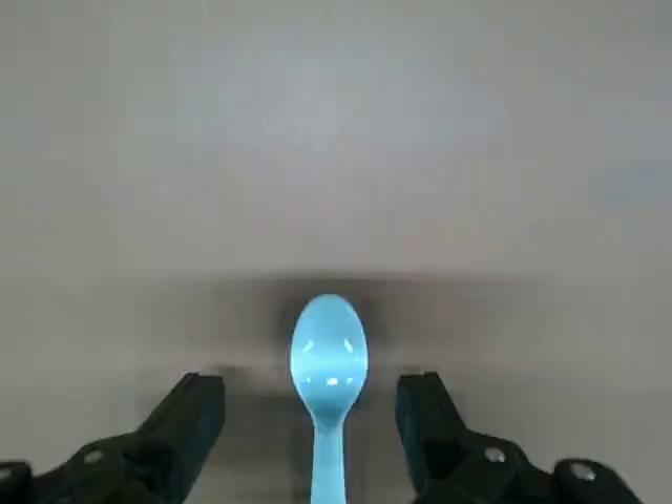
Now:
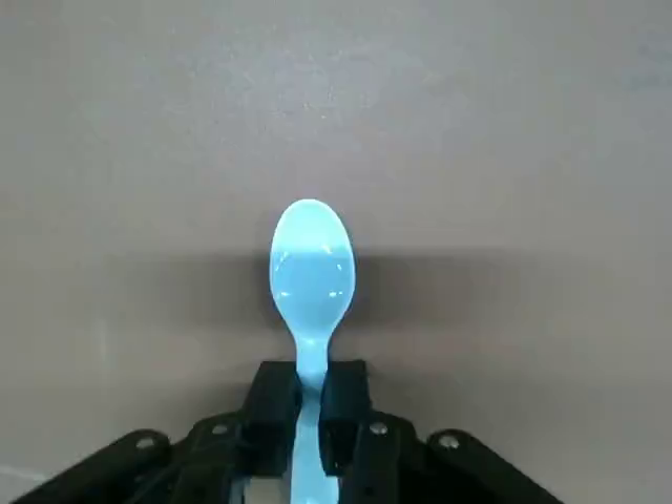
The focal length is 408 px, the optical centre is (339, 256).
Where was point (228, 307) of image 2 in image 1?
[247, 392]
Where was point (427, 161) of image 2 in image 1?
[422, 269]
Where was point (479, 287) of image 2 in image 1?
[467, 377]
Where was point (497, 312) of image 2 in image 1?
[483, 399]
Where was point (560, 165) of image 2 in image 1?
[535, 274]
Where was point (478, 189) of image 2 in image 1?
[465, 293]
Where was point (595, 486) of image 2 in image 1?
out of view
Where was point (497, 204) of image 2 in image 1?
[481, 306]
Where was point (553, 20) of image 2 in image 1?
[526, 158]
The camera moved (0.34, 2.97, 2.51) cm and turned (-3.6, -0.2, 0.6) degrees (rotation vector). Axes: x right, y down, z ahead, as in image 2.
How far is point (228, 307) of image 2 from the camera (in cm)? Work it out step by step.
Same point in image 1: (247, 392)
Lens distortion: small
With the camera's turn undone = (247, 392) rotated by (3.6, 0.2, -0.6) degrees = (251, 365)
Shift in y = 365 - 307 = 58 px
Pixels from centre = 365 - 256 = 109 px
Depth = (focal length × move down - pixels from centre × move ahead) / shift = (408 × 2.97 - 109 × 2.51) / 58 = (1211.76 - 273.59) / 58 = 938.17 / 58 = 16.2 cm
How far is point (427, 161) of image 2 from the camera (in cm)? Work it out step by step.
Same point in image 1: (422, 269)
Lens distortion: small
With the camera's turn undone = (422, 269) rotated by (3.6, 0.2, -0.6) degrees = (423, 242)
Shift in y = 242 - 161 = 81 px
Pixels from centre = 242 - 256 = -14 px
Depth = (focal length × move down - pixels from centre × move ahead) / shift = (408 × 2.97 - (-14) × 2.51) / 81 = (1211.76 - (-35.14)) / 81 = 1246.9 / 81 = 15.4 cm
